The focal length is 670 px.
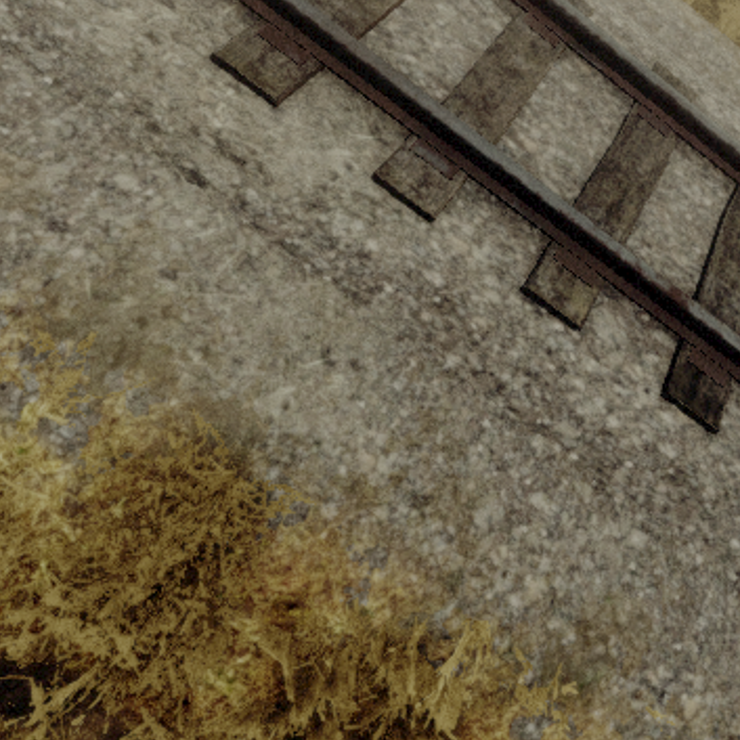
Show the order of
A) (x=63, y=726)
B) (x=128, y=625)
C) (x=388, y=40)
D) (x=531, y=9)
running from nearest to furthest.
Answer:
(x=128, y=625) < (x=63, y=726) < (x=388, y=40) < (x=531, y=9)

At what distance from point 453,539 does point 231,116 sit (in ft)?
7.69

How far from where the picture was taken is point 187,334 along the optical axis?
10.3 ft

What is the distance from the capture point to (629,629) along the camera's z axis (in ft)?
10.5

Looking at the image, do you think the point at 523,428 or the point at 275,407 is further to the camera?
the point at 523,428

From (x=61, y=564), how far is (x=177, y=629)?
1.80 ft

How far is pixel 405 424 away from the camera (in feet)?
10.7

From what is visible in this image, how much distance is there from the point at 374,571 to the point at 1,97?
2.74m

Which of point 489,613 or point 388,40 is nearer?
point 489,613

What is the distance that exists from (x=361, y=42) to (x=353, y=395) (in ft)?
6.19

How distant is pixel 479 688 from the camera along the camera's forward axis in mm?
3155

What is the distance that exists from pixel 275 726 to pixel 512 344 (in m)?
2.04

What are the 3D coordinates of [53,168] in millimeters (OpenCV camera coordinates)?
(-1390, -920, 3257)

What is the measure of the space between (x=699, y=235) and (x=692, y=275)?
35cm

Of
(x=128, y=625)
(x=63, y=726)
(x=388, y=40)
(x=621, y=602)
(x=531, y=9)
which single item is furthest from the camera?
(x=531, y=9)

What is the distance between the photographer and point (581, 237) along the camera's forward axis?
3633mm

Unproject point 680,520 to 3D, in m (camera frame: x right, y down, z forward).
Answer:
(1.70, 0.82, 3.47)

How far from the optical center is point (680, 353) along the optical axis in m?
3.65

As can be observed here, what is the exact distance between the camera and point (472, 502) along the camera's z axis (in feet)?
10.6

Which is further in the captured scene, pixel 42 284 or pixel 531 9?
pixel 531 9

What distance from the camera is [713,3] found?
6200mm

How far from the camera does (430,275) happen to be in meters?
3.45

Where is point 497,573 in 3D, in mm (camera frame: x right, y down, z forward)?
(618, 948, 3148)
